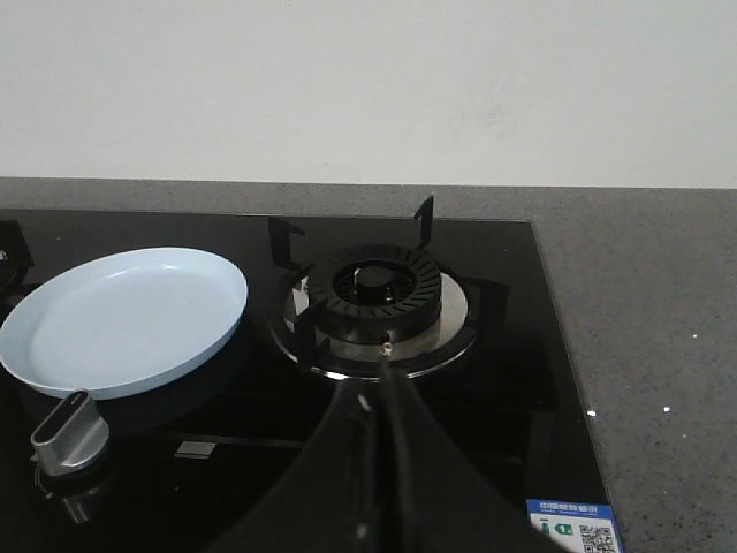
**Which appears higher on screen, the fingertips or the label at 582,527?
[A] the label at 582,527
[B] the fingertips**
[B]

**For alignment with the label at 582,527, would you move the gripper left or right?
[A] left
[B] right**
[B]

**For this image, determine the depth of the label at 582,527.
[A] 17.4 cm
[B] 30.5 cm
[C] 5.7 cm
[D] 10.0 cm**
[B]

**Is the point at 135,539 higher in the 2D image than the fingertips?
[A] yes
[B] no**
[B]

